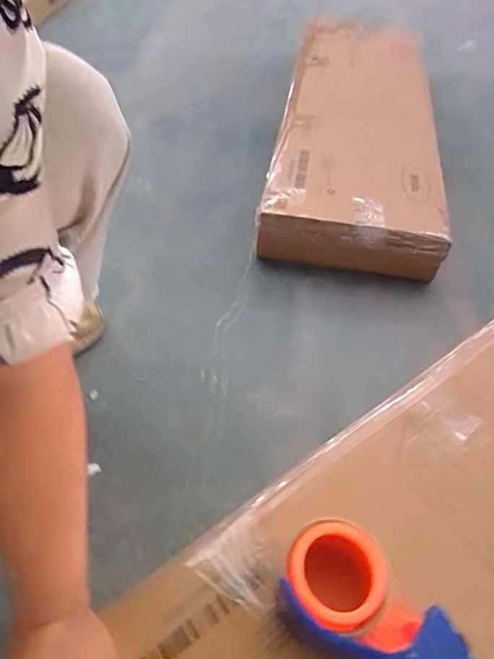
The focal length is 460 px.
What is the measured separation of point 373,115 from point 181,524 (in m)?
0.938

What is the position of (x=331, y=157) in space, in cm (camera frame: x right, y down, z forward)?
(17.1, -34.7, 93.1)

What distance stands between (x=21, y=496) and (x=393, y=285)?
0.667 meters

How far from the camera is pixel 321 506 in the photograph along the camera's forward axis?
456 mm

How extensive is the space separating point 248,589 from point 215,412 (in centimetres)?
25.3

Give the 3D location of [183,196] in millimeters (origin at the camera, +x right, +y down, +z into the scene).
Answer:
(-141, -294, 1020)

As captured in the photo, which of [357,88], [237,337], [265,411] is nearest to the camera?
[265,411]

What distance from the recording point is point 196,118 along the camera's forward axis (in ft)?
7.555

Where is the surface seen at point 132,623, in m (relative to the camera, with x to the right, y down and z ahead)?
(-0.094, 0.242, 0.381)

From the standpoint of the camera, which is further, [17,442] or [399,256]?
[399,256]

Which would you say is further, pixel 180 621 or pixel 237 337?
pixel 237 337

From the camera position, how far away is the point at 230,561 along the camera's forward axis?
16.30 inches

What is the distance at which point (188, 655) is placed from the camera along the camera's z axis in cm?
36.8

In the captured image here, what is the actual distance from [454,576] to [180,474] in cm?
30.3

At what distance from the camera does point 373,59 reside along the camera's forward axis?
1.179 metres

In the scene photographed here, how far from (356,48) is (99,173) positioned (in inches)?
42.19

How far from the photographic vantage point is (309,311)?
2.485 ft

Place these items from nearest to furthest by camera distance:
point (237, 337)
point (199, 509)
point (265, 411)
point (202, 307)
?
point (199, 509)
point (265, 411)
point (237, 337)
point (202, 307)

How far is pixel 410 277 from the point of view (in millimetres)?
791

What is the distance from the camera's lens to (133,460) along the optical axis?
56.3 cm

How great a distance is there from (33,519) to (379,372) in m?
0.497

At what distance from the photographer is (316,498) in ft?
1.512

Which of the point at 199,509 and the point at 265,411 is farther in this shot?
the point at 265,411
